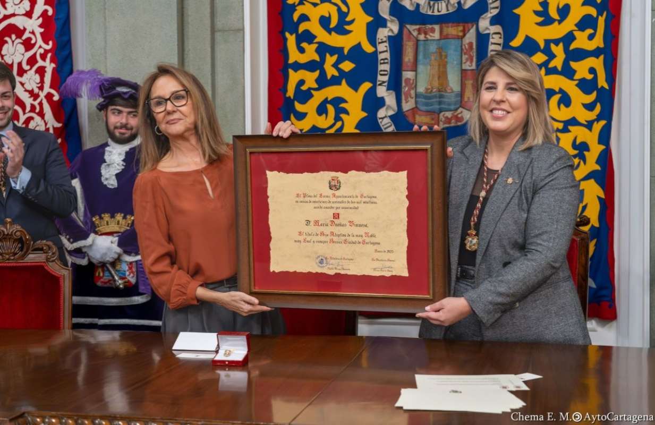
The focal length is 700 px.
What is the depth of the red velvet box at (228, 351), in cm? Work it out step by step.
Endpoints: (213, 358), (248, 358)
Physical size: about 10.3 cm
Size in pixels = 248 - 213 = 35 px
Distance from the camera = focal length * physical size / size in pixels = 700 * 10.3 / 35 = 206.0 cm
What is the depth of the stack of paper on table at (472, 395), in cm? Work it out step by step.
Endpoints: (400, 391), (528, 389)
Physical size: about 30.4 cm
Size in pixels = sqrt((528 - 400)^2 + (391 - 389)^2) = 128 px
Distance from the camera = focal length * physical size / size in pixels = 700 * 30.4 / 128 = 166.2 cm
